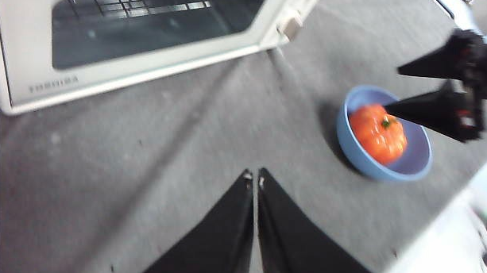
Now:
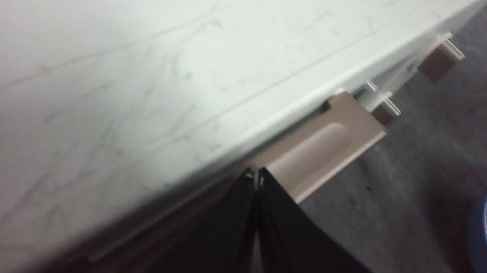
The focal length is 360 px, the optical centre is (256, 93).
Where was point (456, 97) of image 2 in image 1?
[350, 53]
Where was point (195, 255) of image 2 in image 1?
on the gripper
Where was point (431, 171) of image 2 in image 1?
[324, 88]
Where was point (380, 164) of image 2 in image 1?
[290, 77]
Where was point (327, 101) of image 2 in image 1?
out of view
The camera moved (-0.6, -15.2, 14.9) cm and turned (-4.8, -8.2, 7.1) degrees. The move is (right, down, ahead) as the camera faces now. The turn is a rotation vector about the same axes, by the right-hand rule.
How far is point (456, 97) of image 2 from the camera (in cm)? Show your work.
Match in image 1: (350, 53)
Lens distortion: small
Corrected for the turn = (350, 53) rotated by (4.8, 8.2, -7.1) degrees = (401, 4)
Parallax in y = 4 - 97 = -93 px
Pixels from centre = 4 - 93 = -89 px
Depth = (focal length * move down - pixels from centre * move ahead) / parallax = (360 * (-15.2) - (-89) * 14.9) / (-93) = (-5472 - (-1326.1)) / (-93) = -4145.9 / (-93) = 44.6 cm
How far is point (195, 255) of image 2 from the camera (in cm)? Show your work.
Match in image 1: it moves with the camera, so can't triangulate
Estimated depth: about 7.2 cm
